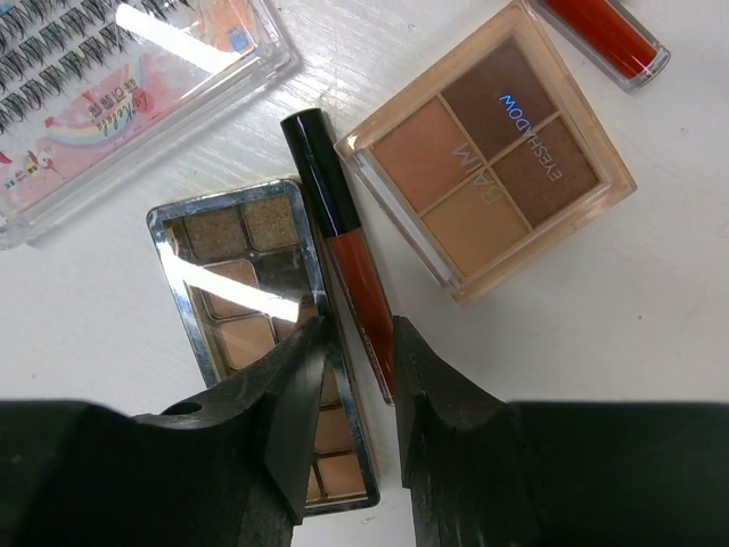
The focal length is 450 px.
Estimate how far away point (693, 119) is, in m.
0.140
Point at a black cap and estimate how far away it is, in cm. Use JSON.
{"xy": [304, 128], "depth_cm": 13.4}
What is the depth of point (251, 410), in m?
0.070
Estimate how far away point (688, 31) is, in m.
0.133
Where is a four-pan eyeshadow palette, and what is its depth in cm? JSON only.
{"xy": [490, 160], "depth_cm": 14.3}
